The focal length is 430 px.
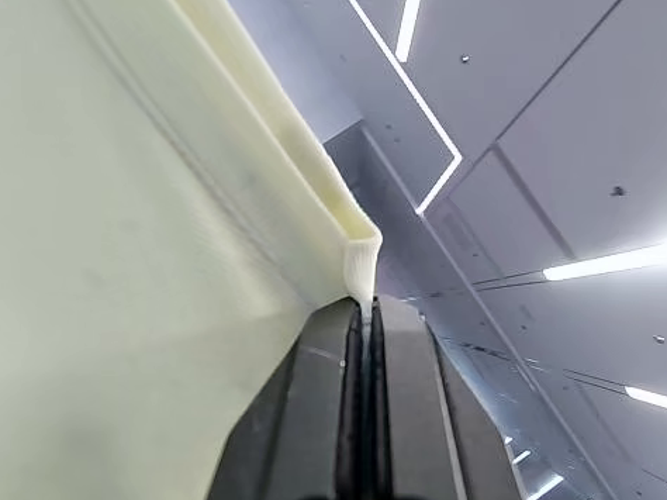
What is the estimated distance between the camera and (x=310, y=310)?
101 millimetres

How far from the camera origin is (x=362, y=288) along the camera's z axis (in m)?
0.095

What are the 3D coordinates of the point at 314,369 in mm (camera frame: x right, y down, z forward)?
(-3, 20, 69)

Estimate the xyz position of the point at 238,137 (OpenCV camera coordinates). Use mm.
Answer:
(-22, -26, 103)

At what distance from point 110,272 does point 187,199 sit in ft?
0.090

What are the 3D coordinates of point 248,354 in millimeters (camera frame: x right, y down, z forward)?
(-21, 26, 106)

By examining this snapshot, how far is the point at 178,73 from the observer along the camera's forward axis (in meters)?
0.106

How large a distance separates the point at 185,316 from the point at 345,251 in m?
0.045

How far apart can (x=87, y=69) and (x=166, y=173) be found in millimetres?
33

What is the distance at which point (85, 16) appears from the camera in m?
0.112

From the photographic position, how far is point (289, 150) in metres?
0.107

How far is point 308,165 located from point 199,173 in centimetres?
2.6

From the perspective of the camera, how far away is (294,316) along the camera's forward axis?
0.338 ft

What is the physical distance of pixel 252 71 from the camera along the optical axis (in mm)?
110

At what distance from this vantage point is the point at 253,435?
0.201 ft

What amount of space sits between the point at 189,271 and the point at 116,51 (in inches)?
2.17

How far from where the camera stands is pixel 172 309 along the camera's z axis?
0.363 feet

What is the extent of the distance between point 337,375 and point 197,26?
9.2 centimetres
